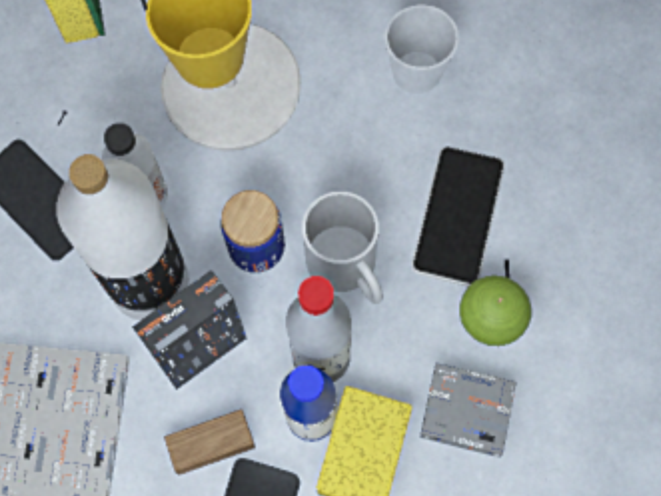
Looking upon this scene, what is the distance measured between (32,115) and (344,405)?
0.489m

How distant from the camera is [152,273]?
1.053m

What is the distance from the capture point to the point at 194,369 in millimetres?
1136

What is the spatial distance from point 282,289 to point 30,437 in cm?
30.0

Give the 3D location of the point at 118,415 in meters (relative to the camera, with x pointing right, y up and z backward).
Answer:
(-0.216, -0.171, -1.144)

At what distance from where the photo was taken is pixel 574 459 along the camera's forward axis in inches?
44.64

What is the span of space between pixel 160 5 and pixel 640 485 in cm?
64.3

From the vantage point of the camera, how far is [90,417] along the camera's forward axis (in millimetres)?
1133

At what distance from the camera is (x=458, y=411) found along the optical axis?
1.123 meters

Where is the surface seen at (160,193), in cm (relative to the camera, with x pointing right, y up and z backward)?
(-18.2, 5.9, -119.5)

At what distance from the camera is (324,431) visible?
1.102 m

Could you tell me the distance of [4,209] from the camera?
121.5 cm

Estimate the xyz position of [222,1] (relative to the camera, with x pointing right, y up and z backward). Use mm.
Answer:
(-94, 217, -978)

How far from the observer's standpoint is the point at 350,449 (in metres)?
1.098

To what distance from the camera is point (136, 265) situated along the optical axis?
39.86 inches
